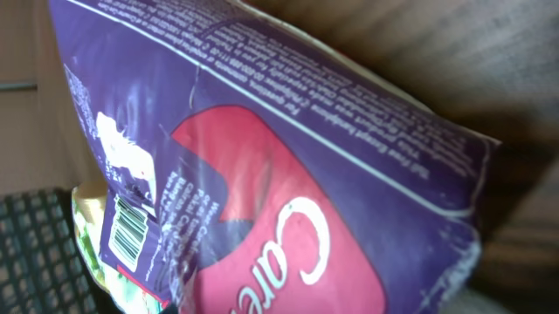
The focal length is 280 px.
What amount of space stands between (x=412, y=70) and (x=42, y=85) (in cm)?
69.3

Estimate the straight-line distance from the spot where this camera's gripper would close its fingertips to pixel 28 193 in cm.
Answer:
63.4

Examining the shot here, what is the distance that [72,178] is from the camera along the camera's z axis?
0.56m

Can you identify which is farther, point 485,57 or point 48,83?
point 48,83

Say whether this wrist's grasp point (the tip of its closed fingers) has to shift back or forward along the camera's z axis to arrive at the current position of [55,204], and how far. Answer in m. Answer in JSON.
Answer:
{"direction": "forward", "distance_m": 0.437}

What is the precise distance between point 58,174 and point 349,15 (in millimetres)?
848

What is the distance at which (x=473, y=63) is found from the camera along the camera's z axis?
6.7 cm

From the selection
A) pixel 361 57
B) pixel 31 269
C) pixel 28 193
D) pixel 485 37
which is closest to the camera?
pixel 485 37

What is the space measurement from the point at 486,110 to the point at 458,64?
0.043ft

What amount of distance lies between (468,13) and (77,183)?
631 mm

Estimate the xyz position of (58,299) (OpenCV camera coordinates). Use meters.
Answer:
(-0.378, 0.250, 0.486)

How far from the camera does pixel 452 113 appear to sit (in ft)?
0.24

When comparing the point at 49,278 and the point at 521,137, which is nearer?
the point at 521,137

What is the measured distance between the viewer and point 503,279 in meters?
0.07

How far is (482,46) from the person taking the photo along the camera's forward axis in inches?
2.57

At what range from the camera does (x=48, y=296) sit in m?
0.48

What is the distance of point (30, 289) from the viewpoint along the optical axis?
466 millimetres

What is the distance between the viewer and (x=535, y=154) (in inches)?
2.51

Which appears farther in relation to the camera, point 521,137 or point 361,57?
point 361,57

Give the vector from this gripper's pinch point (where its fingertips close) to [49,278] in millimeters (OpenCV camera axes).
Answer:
(-395, 179, 392)

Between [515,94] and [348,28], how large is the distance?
4.8cm

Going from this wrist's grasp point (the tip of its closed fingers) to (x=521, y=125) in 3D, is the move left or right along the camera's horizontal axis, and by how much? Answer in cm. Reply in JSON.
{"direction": "right", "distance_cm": 5.6}

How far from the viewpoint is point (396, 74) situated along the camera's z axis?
8.1 cm

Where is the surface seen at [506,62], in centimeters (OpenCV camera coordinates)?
(5.1, -2.1, 6.3)

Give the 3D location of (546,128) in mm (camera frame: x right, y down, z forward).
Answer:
(59, -6, 61)

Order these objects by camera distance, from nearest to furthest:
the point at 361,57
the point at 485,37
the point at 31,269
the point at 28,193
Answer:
the point at 485,37, the point at 361,57, the point at 31,269, the point at 28,193
